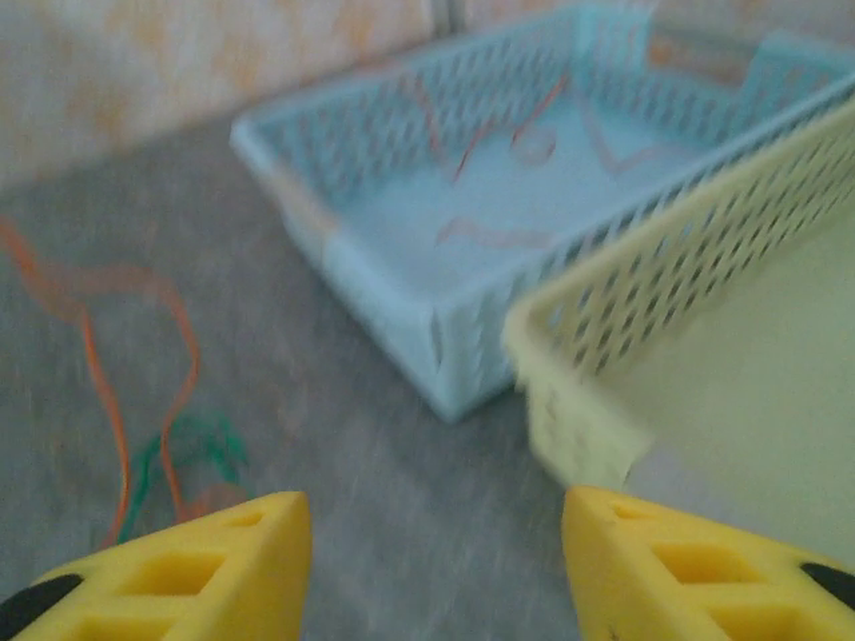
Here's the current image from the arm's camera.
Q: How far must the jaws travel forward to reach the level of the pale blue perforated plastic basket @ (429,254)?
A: 24 centimeters
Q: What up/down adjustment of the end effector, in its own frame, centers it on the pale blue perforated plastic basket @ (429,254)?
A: down 4 centimeters
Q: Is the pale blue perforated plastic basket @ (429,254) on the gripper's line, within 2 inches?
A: yes
